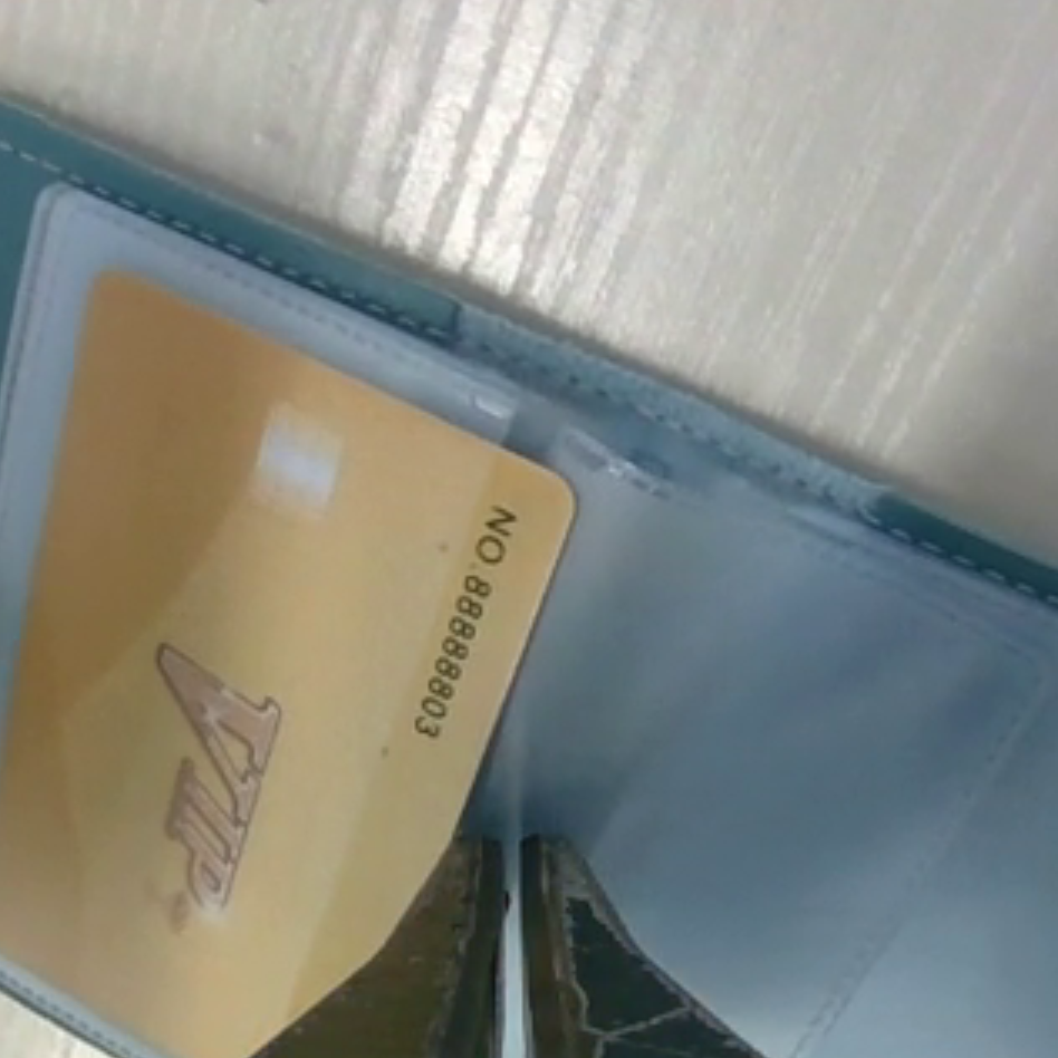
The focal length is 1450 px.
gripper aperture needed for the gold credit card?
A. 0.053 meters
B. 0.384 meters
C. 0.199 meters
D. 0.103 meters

A. 0.053 meters

